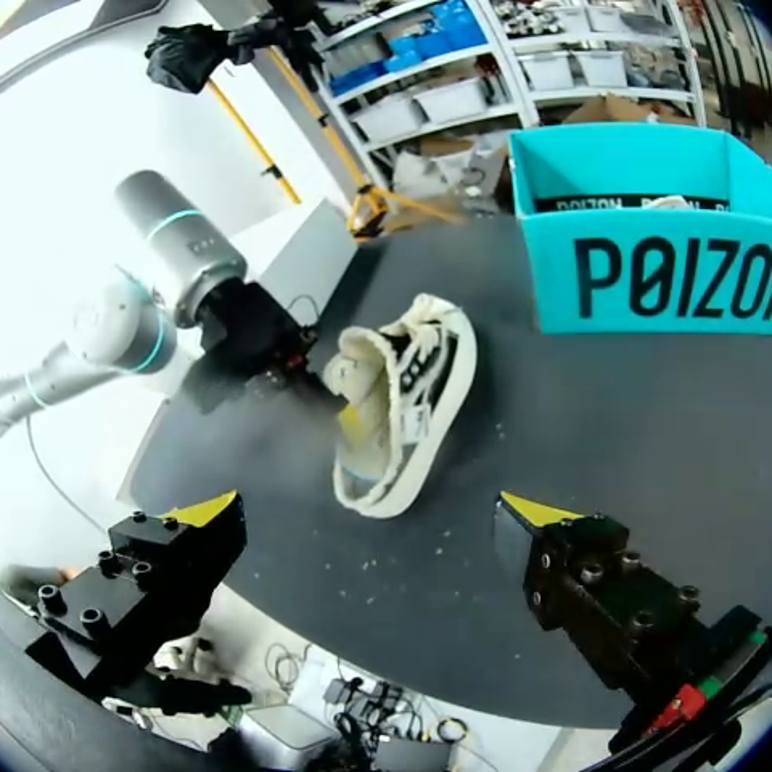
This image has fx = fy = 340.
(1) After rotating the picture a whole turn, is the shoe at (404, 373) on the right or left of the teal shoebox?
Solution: left
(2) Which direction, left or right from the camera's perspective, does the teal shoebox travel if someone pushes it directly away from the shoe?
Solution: right
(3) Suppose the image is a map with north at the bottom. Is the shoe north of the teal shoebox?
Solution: yes
